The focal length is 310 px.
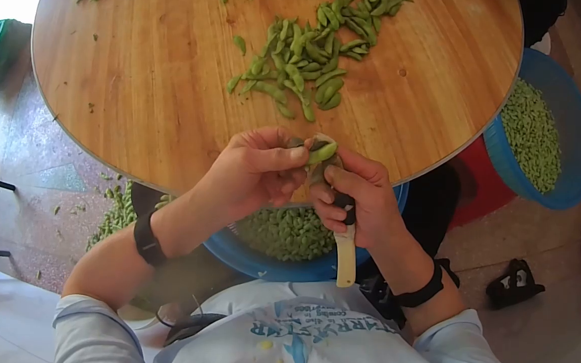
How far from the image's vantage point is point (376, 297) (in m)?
0.389

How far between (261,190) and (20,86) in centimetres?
183.5

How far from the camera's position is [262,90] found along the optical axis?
1.351ft

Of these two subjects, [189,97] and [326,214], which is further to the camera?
[189,97]

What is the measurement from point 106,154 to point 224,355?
0.325 metres

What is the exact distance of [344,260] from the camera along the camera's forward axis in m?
0.348

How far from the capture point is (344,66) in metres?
0.422

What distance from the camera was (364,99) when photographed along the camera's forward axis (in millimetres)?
415

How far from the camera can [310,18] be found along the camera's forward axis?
44.0 cm

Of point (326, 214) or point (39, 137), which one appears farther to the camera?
point (39, 137)

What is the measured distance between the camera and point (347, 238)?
33.5 centimetres

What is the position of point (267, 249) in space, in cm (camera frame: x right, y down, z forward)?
(-4.3, 13.3, 59.9)

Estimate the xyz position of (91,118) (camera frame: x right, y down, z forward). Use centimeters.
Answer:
(-31.1, -9.1, 40.7)

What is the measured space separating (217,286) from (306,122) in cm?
32.2

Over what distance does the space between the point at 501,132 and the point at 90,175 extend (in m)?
1.441

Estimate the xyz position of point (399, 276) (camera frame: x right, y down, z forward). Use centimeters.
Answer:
(13.1, 11.6, 34.4)

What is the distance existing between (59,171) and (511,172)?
5.423 ft

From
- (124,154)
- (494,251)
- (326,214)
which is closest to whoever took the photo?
(326,214)

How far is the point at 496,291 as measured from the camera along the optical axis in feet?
3.254

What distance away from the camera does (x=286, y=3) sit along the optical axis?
0.443m

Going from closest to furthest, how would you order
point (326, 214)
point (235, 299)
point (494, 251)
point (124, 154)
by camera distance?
1. point (326, 214)
2. point (124, 154)
3. point (235, 299)
4. point (494, 251)

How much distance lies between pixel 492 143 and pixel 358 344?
0.568 metres

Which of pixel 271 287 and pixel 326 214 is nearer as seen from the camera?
pixel 326 214
